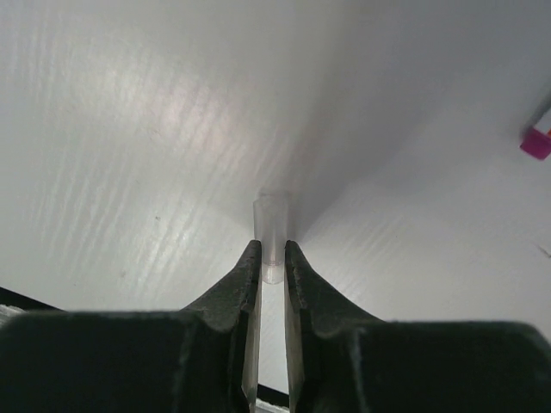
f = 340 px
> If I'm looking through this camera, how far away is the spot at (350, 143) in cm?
12.5
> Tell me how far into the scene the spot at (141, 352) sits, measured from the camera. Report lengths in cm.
3.2
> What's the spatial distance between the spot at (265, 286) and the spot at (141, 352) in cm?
14.4
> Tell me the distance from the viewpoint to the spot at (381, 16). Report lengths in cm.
10.1
